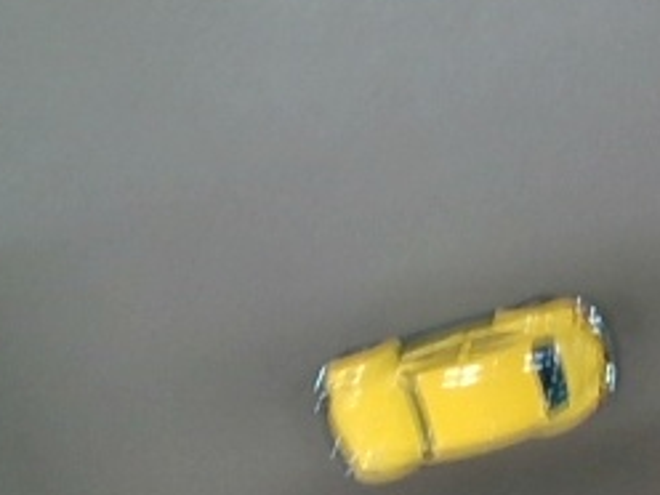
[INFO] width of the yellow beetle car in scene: 4.9 centimeters
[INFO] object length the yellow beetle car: 10.9 centimeters
